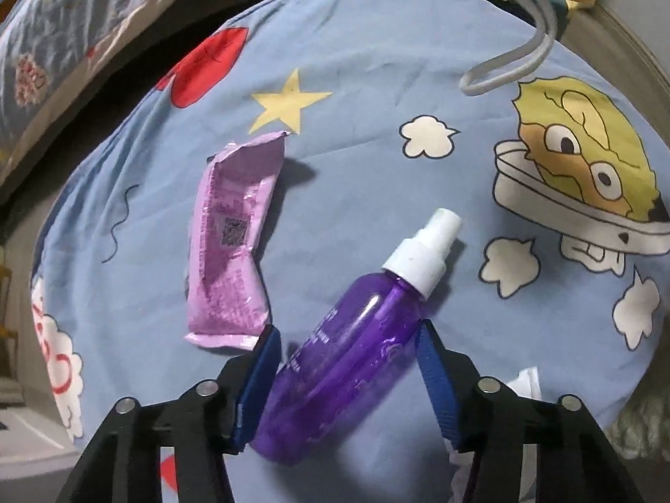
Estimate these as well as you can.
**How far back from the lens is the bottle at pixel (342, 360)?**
4.0 inches.

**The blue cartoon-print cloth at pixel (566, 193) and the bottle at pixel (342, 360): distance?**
About 5.6 inches.

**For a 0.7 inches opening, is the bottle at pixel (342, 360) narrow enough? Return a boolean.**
False

